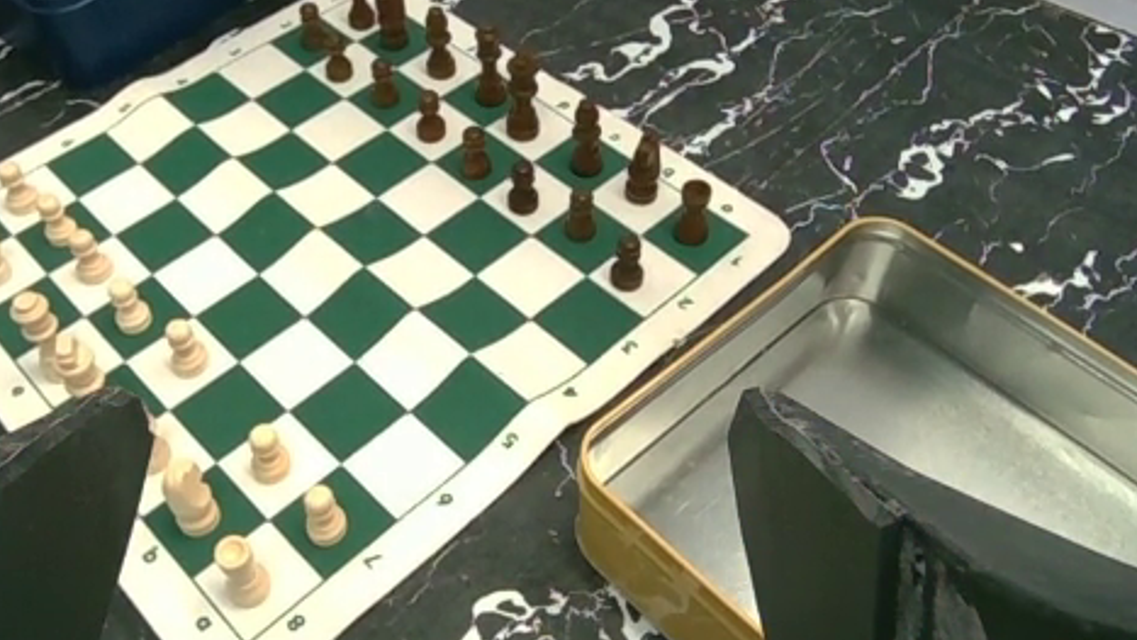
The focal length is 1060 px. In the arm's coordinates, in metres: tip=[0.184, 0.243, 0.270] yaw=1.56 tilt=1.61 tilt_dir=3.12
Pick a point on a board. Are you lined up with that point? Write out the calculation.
Board: at (422, 332)
Where the gripper would land if lowered vertically: below the image
Offset right in the image ~ -0.032 m
Offset up in the image ~ 0.222 m
Image right, in the arm's axes = (cos(yaw), sin(yaw)) = (cos(1.56), sin(1.56)) = (0.011, 1.000)
Image up, in the arm's axes = (-sin(yaw), cos(yaw)) = (-1.000, 0.011)
Move = offset right * image right + offset up * image up = -0.032 * (0.011, 1.000) + 0.222 * (-1.000, 0.011) = (-0.222, -0.030) m
Goal = tip + move = (0.184, 0.243) + (-0.222, -0.030) = (-0.038, 0.213) m
Length of the move = sqrt((-0.222)**2 + (-0.030)**2) = 0.224 m
Lined up (within 0.02 m)? 0.224 >= 0.02, so no
